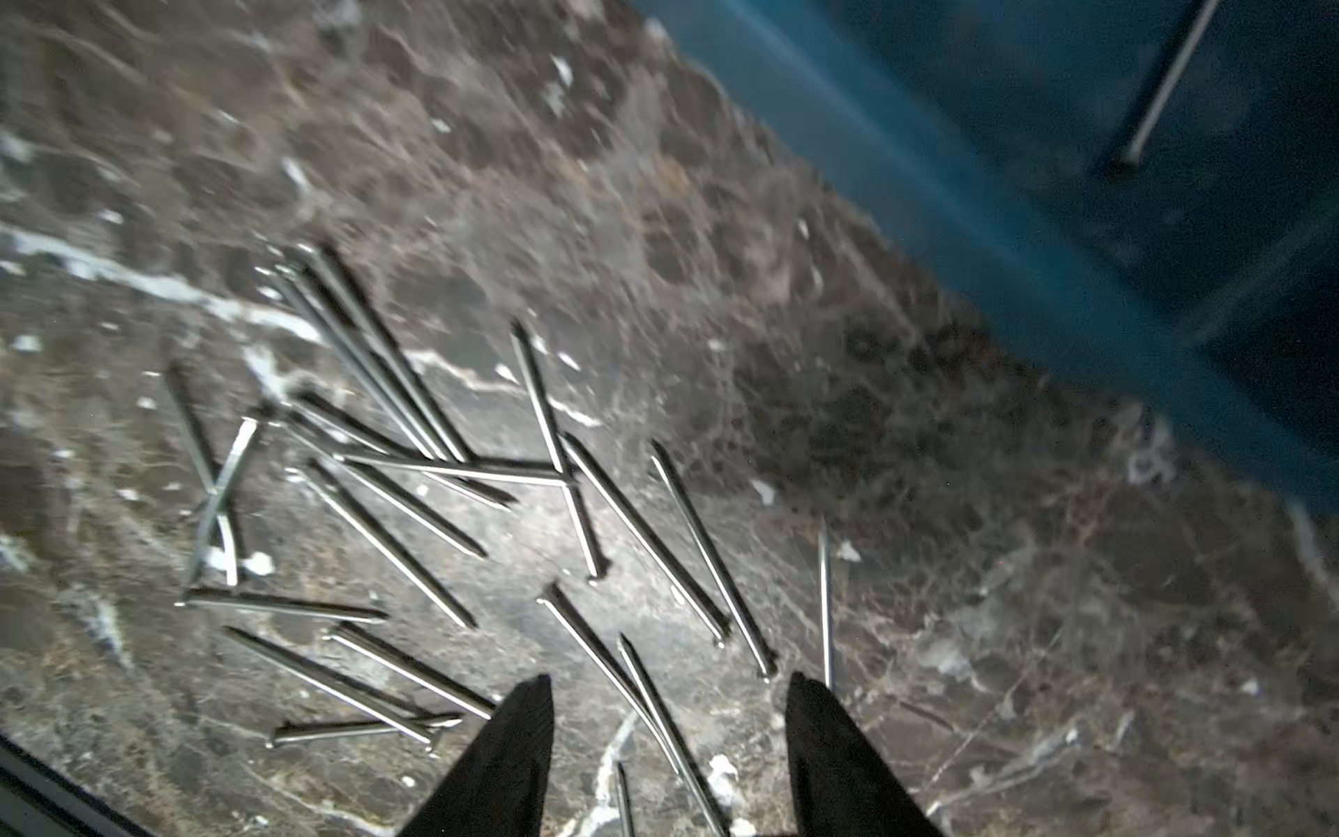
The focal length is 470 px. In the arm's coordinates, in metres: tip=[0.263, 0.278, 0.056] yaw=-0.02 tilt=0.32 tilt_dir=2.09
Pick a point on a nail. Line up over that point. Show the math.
Nail: at (671, 480)
Spot straight below the gripper: (691, 585)
Error right in the picture ≈ -0.006 m
Error up in the picture ≈ 0.030 m
Picture right, in the arm's axes = (cos(yaw), sin(yaw)) = (cos(-0.02), sin(-0.02)) = (1.000, -0.020)
Picture up, in the arm's axes = (-sin(yaw), cos(yaw)) = (0.020, 1.000)
Move = error right × picture right + error up × picture up = -0.006 × (1.000, -0.020) + 0.030 × (0.020, 1.000) = (-0.005, 0.030) m
Target = tip + move = (0.263, 0.278) + (-0.005, 0.030) = (0.258, 0.308) m
Distance to move = √((-0.005)² + 0.030²) = 0.030 m
Lined up before moving (within 0.02 m)? 0.030 ≥ 0.02, so no
